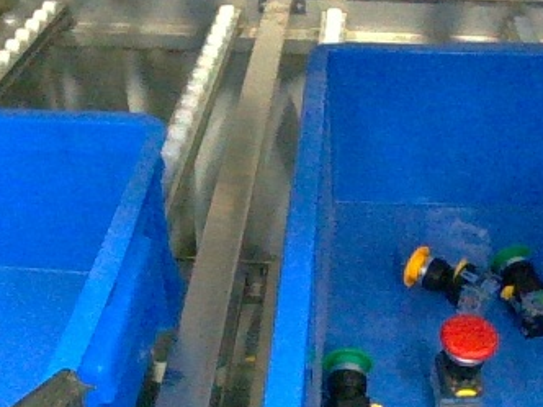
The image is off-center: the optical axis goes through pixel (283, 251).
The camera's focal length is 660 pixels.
Camera-frame coordinates of the red button (x right, y down, z forward), in millimeters?
(134, 62, 473)
